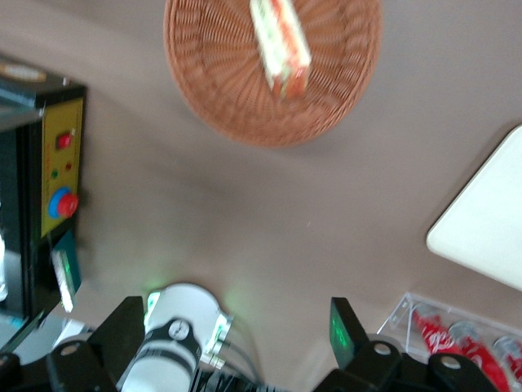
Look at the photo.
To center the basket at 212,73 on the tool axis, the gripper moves 6 centimeters left and 19 centimeters up.
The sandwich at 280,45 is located 32 centimeters from the end effector's fingertips.
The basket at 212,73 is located 42 centimeters from the end effector's fingertips.
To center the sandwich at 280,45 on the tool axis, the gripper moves 3 centimeters right and 20 centimeters up.
